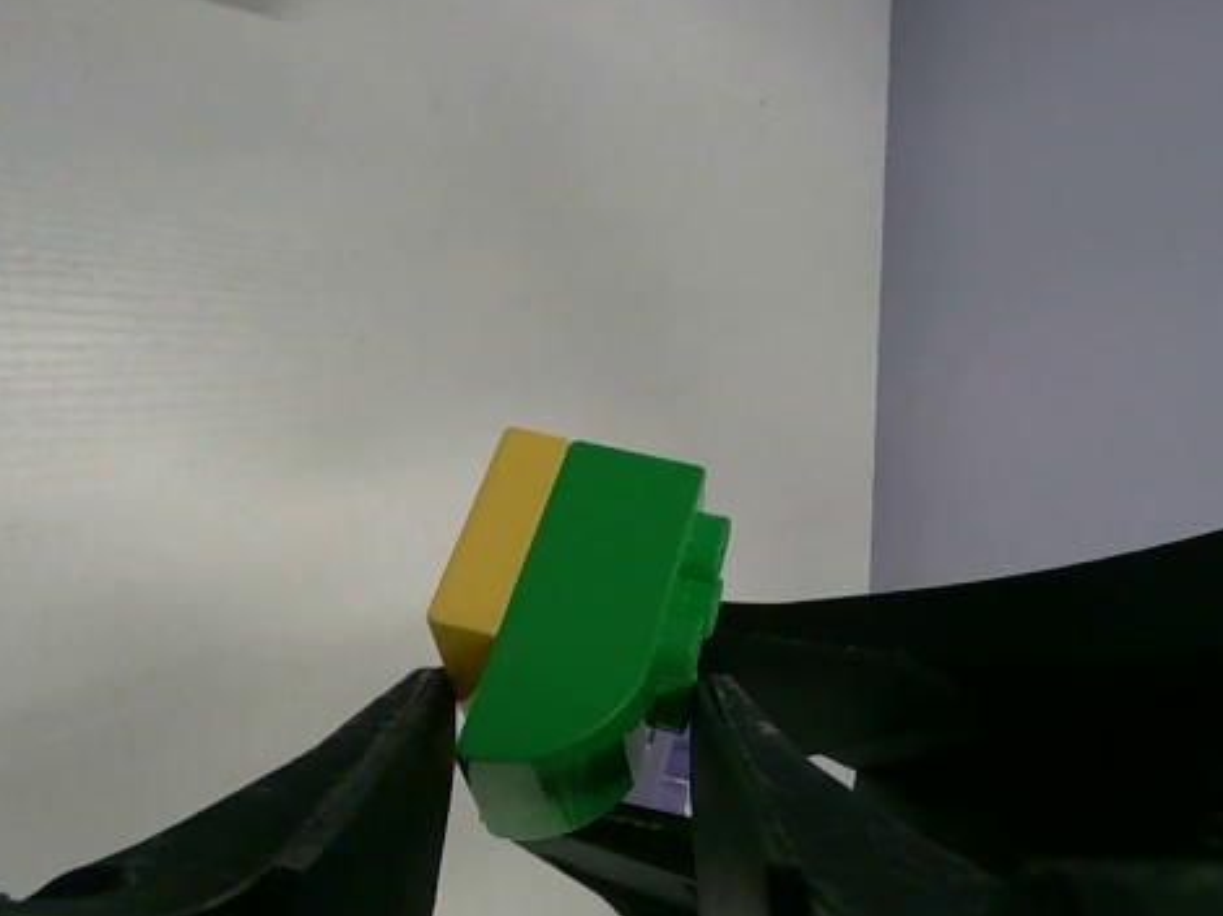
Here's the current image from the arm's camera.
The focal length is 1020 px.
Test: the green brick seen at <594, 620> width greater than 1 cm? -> Yes
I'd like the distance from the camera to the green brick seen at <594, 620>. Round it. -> It's roughly 13 cm from the lens.
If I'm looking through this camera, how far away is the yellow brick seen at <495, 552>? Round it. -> Approximately 13 cm.
